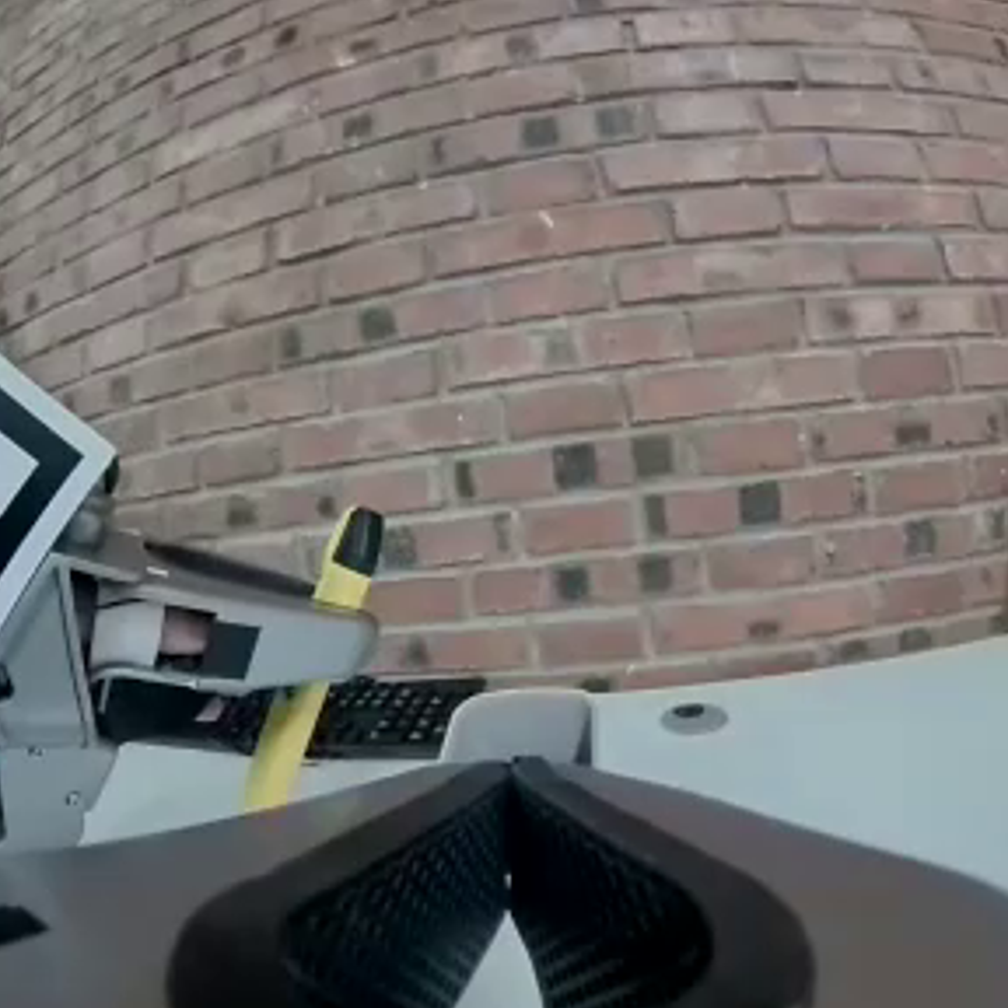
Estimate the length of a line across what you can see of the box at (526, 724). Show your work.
True size ≈ 9.2 cm
Edge pixels: (449, 724), (593, 724)
Size in pixels = 593 - 449 = 144 px
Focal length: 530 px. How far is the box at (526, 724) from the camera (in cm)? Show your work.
Distance from the camera = focal length · true size / size in pixels = 530 · 9.2 / 144 = 33.9 cm
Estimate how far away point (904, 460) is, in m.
0.463
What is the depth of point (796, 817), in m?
0.280
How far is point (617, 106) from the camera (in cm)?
46.7
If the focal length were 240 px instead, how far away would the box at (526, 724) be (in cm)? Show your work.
Distance from the camera = focal length · true size / size in pixels = 240 · 9.2 / 144 = 15.3 cm
